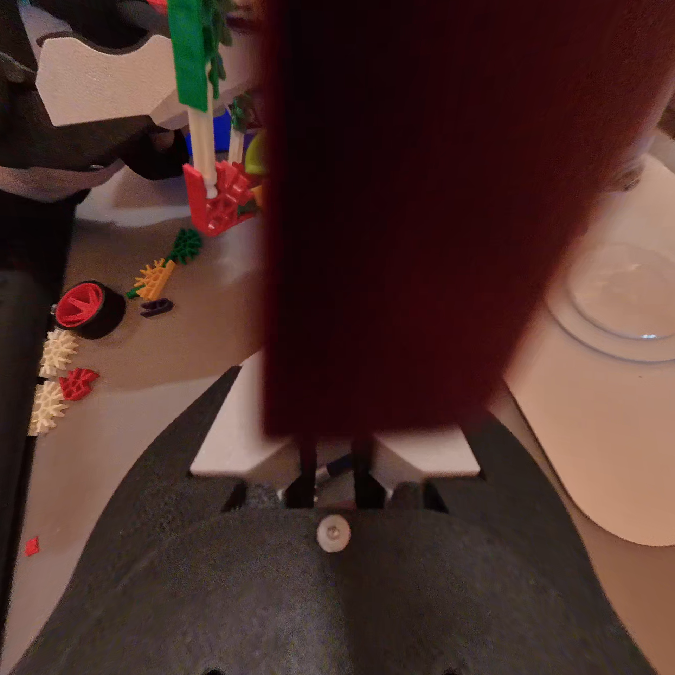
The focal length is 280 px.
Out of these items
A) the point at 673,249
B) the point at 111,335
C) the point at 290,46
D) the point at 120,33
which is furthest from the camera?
the point at 111,335

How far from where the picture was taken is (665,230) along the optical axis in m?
0.177

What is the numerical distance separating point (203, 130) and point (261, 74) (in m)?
0.064

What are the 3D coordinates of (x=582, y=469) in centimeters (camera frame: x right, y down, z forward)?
(12.1, 6.5, 14.0)

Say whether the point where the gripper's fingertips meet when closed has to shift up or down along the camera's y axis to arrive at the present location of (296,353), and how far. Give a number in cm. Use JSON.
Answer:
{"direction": "down", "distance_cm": 1.8}

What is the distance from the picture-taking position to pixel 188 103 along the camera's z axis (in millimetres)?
69

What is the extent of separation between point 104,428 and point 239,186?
0.197m

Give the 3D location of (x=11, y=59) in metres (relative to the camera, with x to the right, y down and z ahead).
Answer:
(-0.121, -0.104, 0.106)

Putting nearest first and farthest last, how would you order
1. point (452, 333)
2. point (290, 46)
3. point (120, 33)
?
point (290, 46)
point (452, 333)
point (120, 33)

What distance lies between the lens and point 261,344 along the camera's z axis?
0.199 m

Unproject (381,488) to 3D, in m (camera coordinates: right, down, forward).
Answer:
(0.024, 0.082, 0.154)

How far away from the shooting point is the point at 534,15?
28mm

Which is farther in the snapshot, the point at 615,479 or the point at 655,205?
the point at 655,205

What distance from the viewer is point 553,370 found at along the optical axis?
0.160 meters

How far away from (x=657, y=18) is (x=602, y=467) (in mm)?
177

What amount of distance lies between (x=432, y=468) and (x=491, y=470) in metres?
0.013

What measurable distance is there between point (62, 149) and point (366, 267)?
15.6cm

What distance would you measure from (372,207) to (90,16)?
0.163 m

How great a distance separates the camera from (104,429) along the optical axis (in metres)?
0.194

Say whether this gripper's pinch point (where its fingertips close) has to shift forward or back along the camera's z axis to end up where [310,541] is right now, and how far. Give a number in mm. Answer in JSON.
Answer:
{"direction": "back", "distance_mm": 104}

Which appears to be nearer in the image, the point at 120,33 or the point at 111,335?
the point at 120,33

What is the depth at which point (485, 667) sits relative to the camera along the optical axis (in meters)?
0.037

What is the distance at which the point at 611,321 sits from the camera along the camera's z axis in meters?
0.157

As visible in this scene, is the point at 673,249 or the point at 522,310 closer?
the point at 522,310

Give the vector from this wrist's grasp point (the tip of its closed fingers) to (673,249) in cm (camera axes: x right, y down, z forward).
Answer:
(20.4, -3.9, 2.0)

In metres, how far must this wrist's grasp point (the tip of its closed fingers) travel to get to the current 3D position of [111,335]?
0.192

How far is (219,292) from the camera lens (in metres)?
0.223
